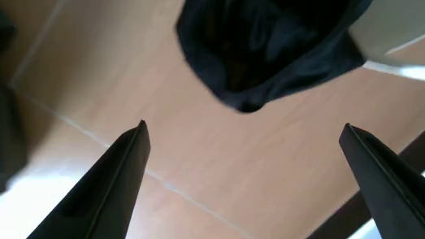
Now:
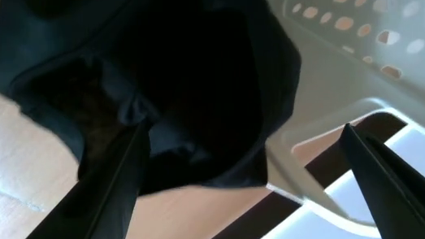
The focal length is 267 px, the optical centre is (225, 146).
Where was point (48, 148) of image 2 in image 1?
[182, 141]
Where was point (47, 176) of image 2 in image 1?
[182, 166]
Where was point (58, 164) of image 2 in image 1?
[189, 155]
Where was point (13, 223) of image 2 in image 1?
[160, 207]
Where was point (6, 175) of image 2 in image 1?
[155, 165]
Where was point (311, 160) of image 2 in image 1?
[424, 137]
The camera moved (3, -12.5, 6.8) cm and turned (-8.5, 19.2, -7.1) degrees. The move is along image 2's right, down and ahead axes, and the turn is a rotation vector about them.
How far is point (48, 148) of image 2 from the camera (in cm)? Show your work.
Same point in image 1: (182, 141)
Lens distortion: small
Corrected for the turn = (182, 141) rotated by (8.5, -19.2, 7.1) degrees = (83, 85)
Parallax in y = 85 - 148 = -63 px
Pixels from centre = 85 - 146 = -61 px
Depth = (focal length * move down - pixels from centre * move ahead) / parallax = (267 * (-12.5) - (-61) * 6.8) / (-63) = (-3337.5 - (-414.8)) / (-63) = -2922.7 / (-63) = 46.4 cm
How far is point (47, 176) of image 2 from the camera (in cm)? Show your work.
Same point in image 1: (182, 166)
Lens distortion: small
Corrected for the turn = (182, 166) rotated by (8.5, -19.2, 7.1) degrees = (81, 114)
Parallax in y = 114 - 176 = -62 px
Pixels from centre = 114 - 146 = -32 px
Depth = (focal length * move down - pixels from centre * move ahead) / parallax = (267 * (-12.5) - (-32) * 6.8) / (-62) = (-3337.5 - (-217.6)) / (-62) = -3119.9 / (-62) = 50.3 cm
